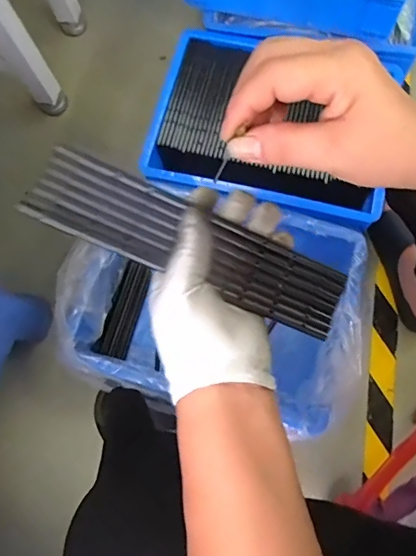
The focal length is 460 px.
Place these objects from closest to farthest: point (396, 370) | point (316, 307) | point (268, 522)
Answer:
point (268, 522), point (316, 307), point (396, 370)

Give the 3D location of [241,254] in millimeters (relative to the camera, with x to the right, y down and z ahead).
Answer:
(24, -17, 329)

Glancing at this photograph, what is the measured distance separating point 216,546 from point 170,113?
69.9 cm

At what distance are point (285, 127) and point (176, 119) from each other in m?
0.594

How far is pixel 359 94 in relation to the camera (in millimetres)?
228

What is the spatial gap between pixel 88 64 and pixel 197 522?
100.1 centimetres

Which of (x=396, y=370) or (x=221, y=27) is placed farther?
(x=221, y=27)

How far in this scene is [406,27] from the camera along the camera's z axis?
82.0 centimetres

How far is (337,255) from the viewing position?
72.6cm

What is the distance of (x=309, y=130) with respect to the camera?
0.788ft

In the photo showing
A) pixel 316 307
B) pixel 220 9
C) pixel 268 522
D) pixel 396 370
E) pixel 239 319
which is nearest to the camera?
pixel 268 522

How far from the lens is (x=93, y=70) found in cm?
101.7

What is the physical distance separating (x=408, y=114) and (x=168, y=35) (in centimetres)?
89.4

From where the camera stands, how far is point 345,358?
0.656 metres

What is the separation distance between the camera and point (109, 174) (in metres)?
0.309

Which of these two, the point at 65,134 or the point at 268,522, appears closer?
the point at 268,522

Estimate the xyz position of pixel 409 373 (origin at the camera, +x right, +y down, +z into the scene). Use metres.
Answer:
(0.331, 0.155, 0.755)

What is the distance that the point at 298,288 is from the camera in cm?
33.8

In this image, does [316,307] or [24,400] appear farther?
[24,400]

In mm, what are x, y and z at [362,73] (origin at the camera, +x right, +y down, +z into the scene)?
(79, -104, 226)

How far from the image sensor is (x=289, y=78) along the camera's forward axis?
230mm

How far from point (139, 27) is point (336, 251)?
0.663 metres

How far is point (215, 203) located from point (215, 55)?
2.010 ft
